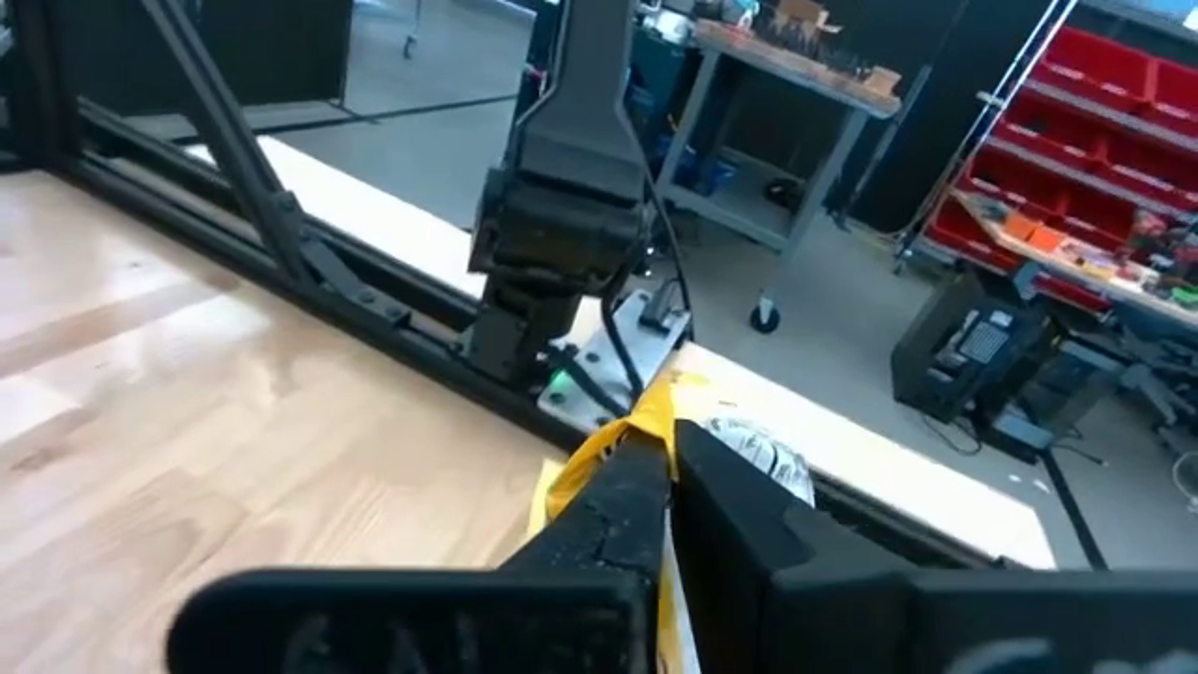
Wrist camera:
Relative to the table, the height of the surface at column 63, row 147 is 2.0 cm.
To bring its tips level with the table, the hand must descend 17.4 cm.
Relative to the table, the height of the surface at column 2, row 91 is 5.0 cm.
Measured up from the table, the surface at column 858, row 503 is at 1.8 cm.
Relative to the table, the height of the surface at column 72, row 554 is 0.0 cm.
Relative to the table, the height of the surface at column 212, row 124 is 9.1 cm.
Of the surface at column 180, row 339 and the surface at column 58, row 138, the surface at column 58, row 138 is higher.
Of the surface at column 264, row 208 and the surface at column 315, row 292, the surface at column 315, row 292 is lower.
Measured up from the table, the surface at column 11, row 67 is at 6.7 cm.
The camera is 24.3 cm above the table.
